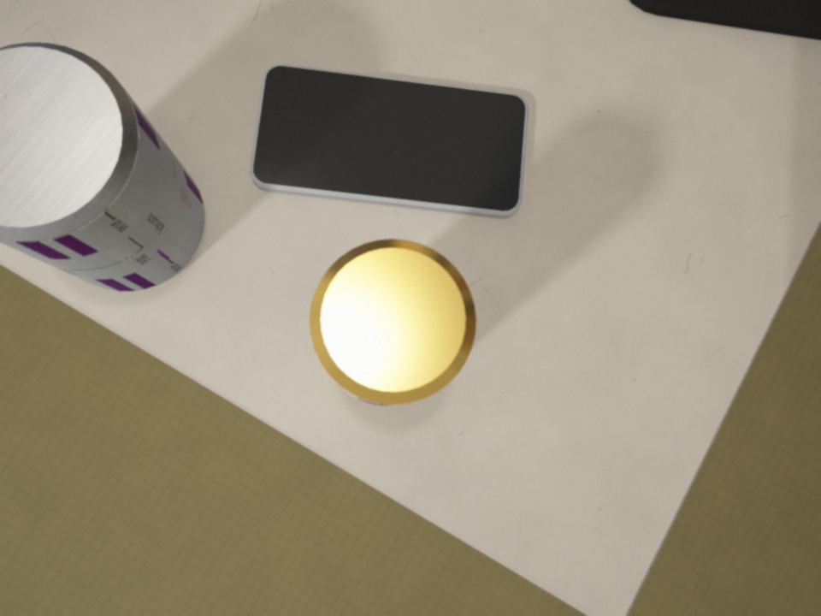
**Question:** The can located at column 392, row 322 and the phone located at column 390, row 141: distance in mm? No need to be exact. Digits only.
**Answer:** 167

**Question:** How far from the camera would you say the phone located at column 390, row 141 is in mm? No need to be exact. Digits only.
**Answer:** 351

**Question:** So how far is the point at column 111, row 156 from the point at column 141, row 295 in mm? No need to be exact. Digits only.
**Answer:** 117

**Question:** Between the point at column 357, row 173 and the point at column 718, row 257, what's the distance in mm? No need to be exact. Digits only.
**Answer:** 198

**Question:** What distance is the can located at column 392, row 322 from the camera at in mm? No need to be exact. Digits only.
**Answer:** 210

